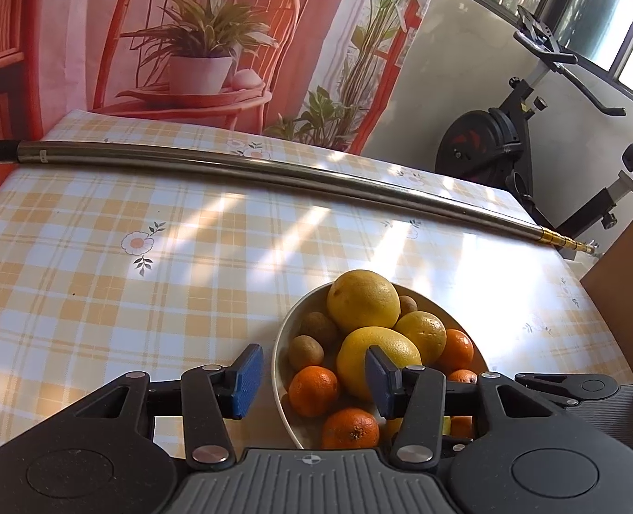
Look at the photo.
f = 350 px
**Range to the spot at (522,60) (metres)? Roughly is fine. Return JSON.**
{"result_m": 1.27}

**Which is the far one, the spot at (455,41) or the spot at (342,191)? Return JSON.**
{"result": "spot at (455,41)"}

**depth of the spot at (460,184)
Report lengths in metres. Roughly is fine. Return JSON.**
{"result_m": 0.63}

